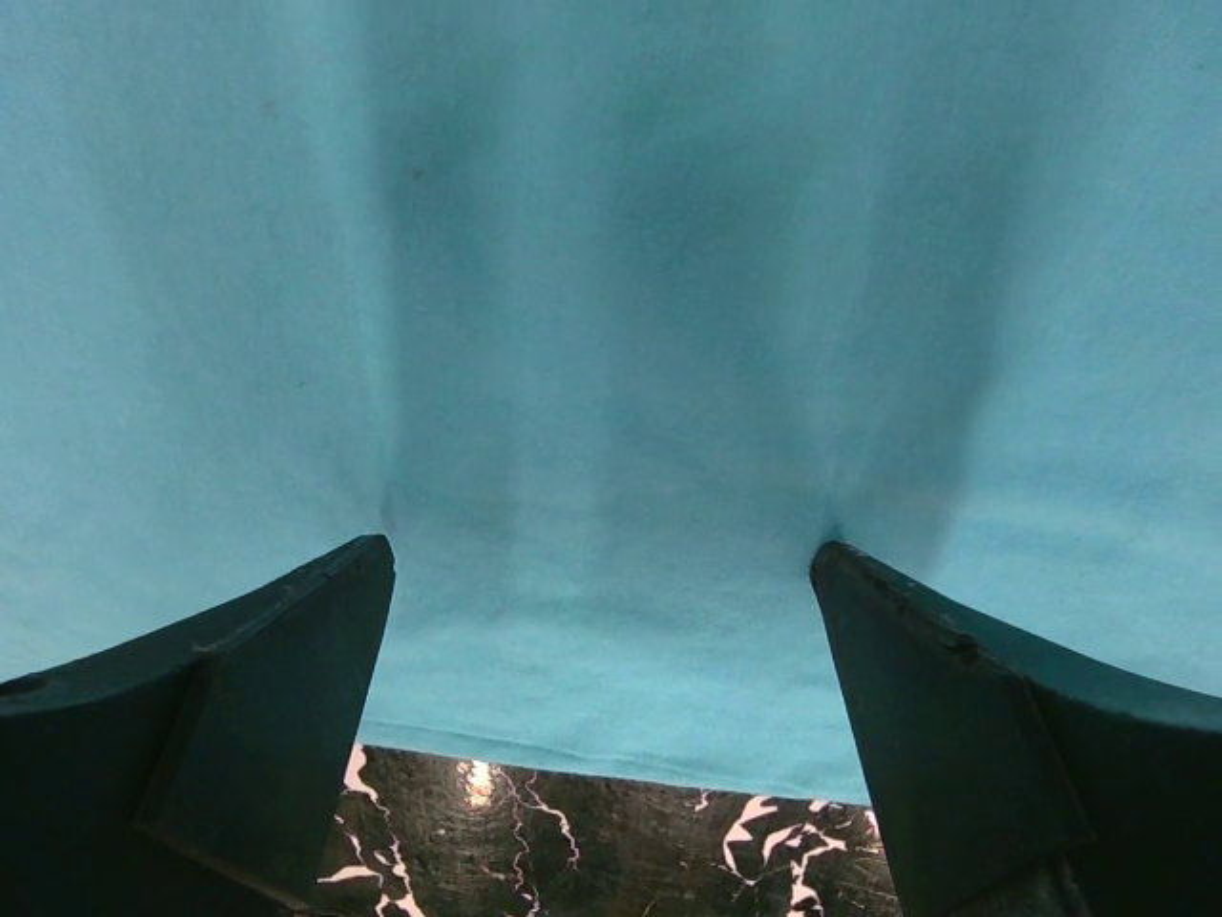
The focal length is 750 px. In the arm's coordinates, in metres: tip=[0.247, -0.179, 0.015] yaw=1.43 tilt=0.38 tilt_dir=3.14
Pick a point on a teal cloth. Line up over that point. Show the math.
Teal cloth: at (613, 304)
Going straight down, the gripper lands at: (606, 545)
Gap right in the picture: about 0.001 m
Gap up in the picture: about 0.051 m
Picture right, in the arm's axes = (cos(yaw), sin(yaw)) = (cos(1.43), sin(1.43)) = (0.140, 0.990)
Picture up, in the arm's axes = (-sin(yaw), cos(yaw)) = (-0.990, 0.140)
Move = gap right * picture right + gap up * picture up = 0.001 * (0.140, 0.990) + 0.051 * (-0.990, 0.140) = (-0.050, 0.008) m
Goal = tip + move = (0.247, -0.179) + (-0.050, 0.008) = (0.197, -0.171) m
Length of the move = sqrt((-0.050)^2 + 0.008^2) = 0.051 m
Lined up to begin with (within 0.02 m)? 0.051 >= 0.02, so no
